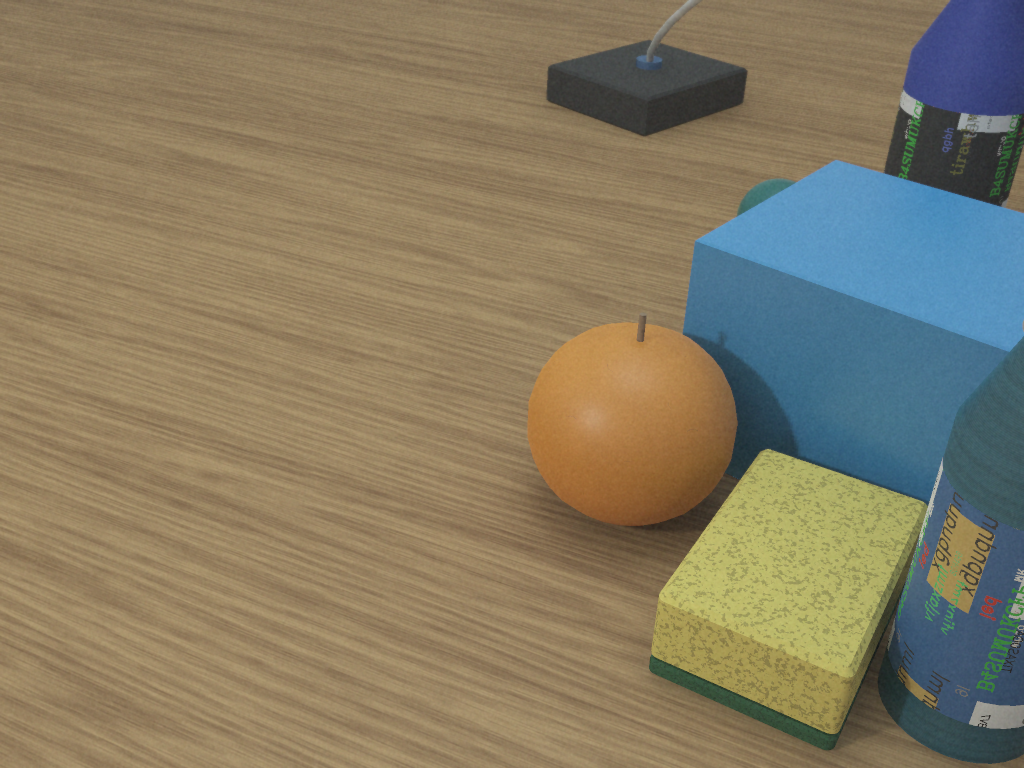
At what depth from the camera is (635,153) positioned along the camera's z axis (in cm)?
72.6

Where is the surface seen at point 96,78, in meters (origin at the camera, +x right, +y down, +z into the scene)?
(-0.304, -0.223, 0.817)

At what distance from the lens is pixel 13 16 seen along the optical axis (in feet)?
3.110

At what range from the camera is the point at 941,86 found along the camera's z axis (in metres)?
0.502

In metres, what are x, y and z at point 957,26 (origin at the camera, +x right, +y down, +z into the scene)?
(0.198, -0.159, 0.496)

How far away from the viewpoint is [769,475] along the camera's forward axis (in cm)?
38.1

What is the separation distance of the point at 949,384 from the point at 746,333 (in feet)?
0.241

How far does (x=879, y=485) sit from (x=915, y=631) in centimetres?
8.2

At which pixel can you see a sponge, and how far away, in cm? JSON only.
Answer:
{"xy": [788, 595], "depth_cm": 33.1}

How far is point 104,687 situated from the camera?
0.335m

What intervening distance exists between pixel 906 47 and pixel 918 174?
19.69 inches

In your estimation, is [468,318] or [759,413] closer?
[759,413]

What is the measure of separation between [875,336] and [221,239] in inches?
14.27

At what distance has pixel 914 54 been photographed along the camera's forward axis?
1.691ft

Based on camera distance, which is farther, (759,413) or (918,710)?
(759,413)

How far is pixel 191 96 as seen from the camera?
79.0cm

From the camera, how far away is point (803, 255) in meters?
0.392

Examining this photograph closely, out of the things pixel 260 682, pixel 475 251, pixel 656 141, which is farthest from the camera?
pixel 656 141
